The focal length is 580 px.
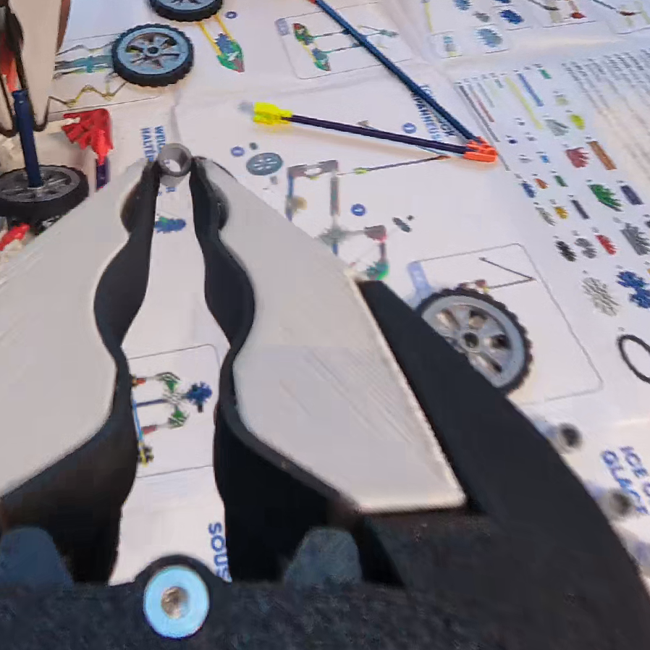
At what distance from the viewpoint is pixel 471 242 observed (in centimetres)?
27.7

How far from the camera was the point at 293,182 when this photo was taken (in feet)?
0.90

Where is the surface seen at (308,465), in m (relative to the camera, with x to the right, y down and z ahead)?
(-0.003, 0.015, 0.072)

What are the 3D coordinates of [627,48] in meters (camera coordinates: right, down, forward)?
(0.159, -0.155, 0.345)

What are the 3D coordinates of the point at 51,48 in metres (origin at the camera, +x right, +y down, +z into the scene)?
(-0.111, -0.113, 0.206)

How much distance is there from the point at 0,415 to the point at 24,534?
0.055 feet

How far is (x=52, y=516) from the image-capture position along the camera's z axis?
66mm

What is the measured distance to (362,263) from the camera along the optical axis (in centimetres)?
26.4

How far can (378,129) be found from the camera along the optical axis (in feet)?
0.97

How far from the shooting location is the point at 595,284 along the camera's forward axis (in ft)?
0.91

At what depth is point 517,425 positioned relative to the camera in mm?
83

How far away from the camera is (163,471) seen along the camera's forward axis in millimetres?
213

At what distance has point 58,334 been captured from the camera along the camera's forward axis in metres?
0.08
